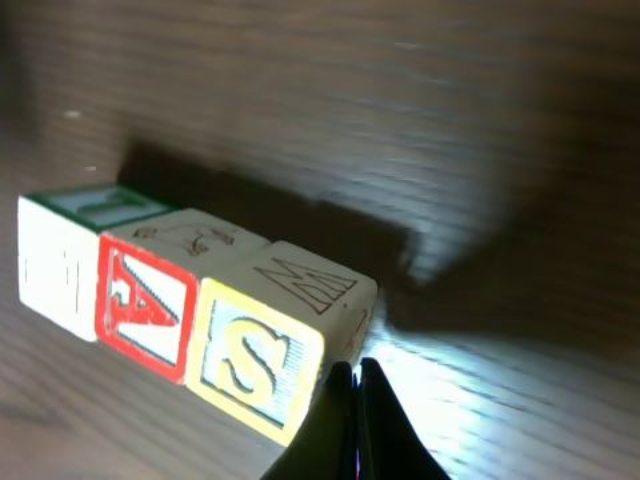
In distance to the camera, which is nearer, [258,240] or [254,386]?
[254,386]

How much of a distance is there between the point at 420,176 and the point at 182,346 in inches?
2.54

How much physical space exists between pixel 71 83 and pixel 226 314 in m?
0.096

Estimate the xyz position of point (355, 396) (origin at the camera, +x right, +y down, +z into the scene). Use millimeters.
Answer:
(6, 28, 77)

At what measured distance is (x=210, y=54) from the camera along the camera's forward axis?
0.112m

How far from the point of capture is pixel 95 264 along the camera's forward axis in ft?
0.341

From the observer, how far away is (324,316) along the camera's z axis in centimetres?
8.7

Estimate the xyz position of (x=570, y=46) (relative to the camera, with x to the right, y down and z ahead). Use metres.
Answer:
(0.047, -0.036, 0.077)

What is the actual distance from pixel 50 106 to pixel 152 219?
6.3cm

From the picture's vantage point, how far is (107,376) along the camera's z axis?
6.45 inches

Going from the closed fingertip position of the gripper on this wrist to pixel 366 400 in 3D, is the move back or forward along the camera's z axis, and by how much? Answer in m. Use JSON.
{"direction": "back", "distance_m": 0.021}

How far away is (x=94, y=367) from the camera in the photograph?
0.166m

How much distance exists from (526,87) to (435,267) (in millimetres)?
42

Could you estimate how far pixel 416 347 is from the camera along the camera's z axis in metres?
0.106

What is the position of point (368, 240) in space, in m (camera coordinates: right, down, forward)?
(0.012, 0.000, 0.105)

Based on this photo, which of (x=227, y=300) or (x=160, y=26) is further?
(x=160, y=26)

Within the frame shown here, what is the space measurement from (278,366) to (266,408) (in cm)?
1.1

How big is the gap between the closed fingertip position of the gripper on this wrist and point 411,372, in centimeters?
2.2

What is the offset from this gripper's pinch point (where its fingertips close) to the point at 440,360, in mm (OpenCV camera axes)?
(23, -5, 9)

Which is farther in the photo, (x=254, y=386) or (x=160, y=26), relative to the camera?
(x=160, y=26)

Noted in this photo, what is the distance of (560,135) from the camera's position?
81 mm

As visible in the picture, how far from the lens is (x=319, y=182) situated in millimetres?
107

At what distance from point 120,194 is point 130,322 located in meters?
0.043

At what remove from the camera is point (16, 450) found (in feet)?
0.682

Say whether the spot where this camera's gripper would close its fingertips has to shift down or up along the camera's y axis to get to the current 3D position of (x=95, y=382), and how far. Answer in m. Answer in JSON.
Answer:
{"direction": "down", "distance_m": 0.019}
